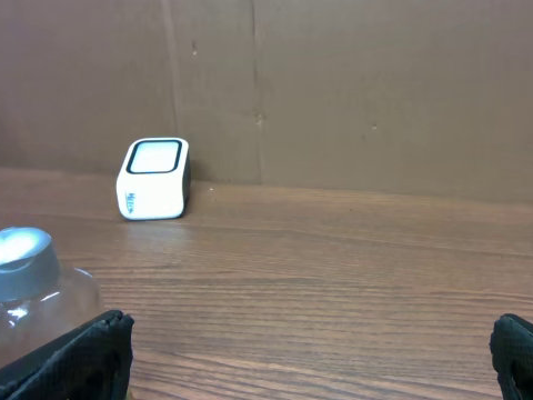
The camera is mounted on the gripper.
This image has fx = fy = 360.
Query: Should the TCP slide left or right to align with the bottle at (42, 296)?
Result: I'd say left.
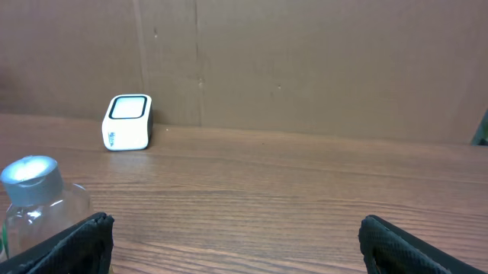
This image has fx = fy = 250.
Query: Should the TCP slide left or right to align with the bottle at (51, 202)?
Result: I'd say left.
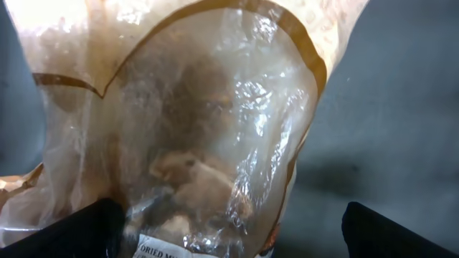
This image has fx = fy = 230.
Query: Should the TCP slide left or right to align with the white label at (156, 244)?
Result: I'd say left.
